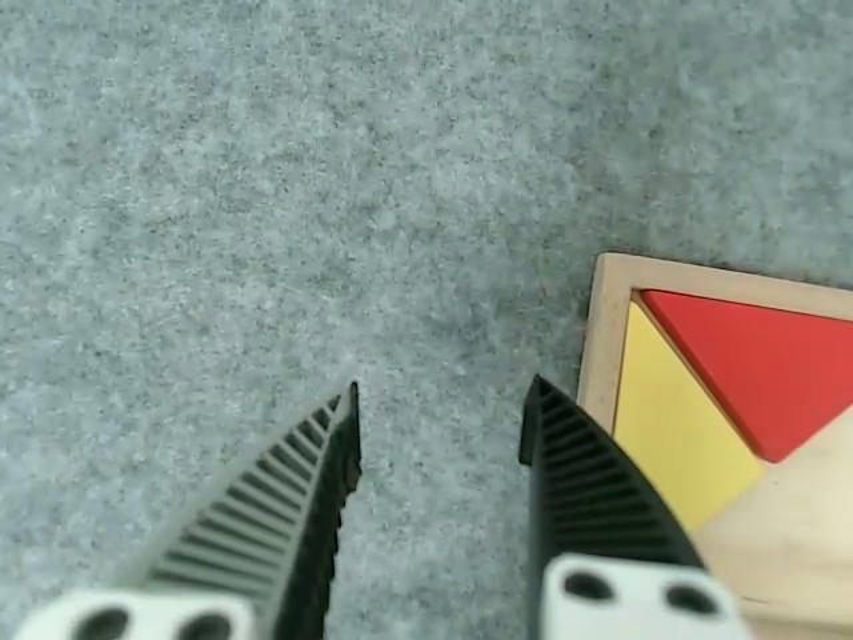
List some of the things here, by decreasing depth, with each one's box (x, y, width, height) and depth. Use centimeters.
red triangle block: [641, 291, 212, 172]; 19.2 cm
wooden puzzle tray: [578, 253, 275, 387]; 19.1 cm
yellow triangle block: [614, 303, 148, 228]; 19.0 cm

